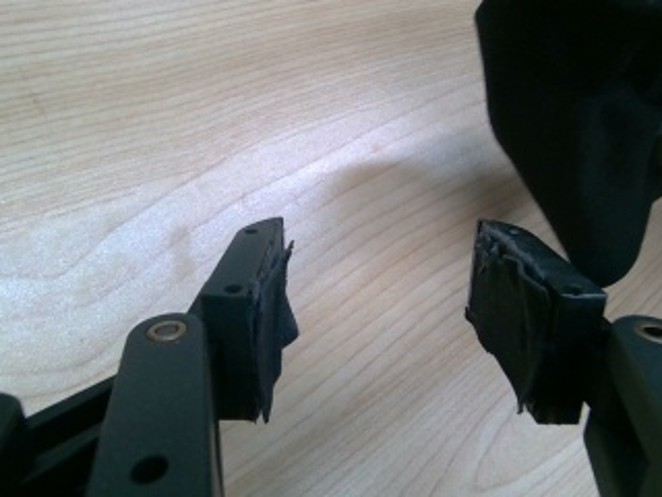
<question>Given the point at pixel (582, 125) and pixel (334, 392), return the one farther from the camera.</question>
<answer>pixel (334, 392)</answer>
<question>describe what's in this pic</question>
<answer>Two open black gripper fingers with ragged dark padding are over a light wood-grain surface, with a dark tapered object at the upper right.</answer>
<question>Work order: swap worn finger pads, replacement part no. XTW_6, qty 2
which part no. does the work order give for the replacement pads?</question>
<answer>The replacement part no. is XTW_6.</answer>
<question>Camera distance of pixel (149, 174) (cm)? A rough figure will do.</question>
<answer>approx. 14 cm</answer>
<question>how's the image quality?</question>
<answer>It's a bit soft and grainy, with a pale glare on the surface and little detail in the dark areas.</answer>
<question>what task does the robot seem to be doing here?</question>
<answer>The task isn't clear; the gripper is just open with nothing between its fingers.</answer>
